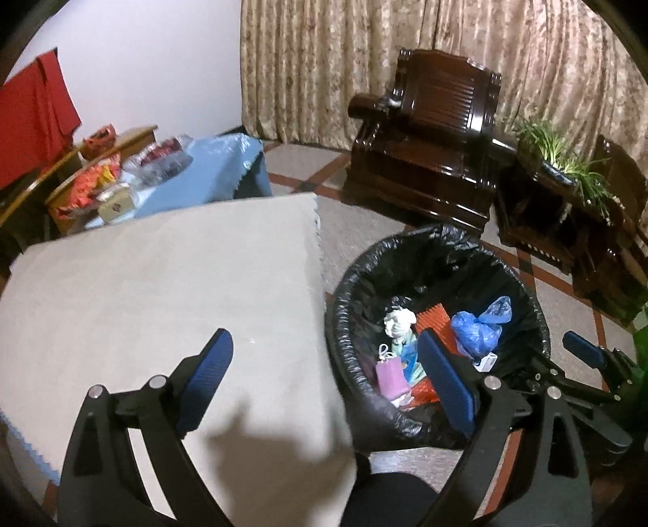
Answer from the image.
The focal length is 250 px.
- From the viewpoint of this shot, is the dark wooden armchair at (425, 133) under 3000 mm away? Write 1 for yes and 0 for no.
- 1
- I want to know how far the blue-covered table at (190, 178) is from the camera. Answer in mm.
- 626 mm
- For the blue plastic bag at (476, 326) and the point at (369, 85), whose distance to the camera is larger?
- the point at (369, 85)
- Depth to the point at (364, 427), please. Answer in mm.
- 239 mm
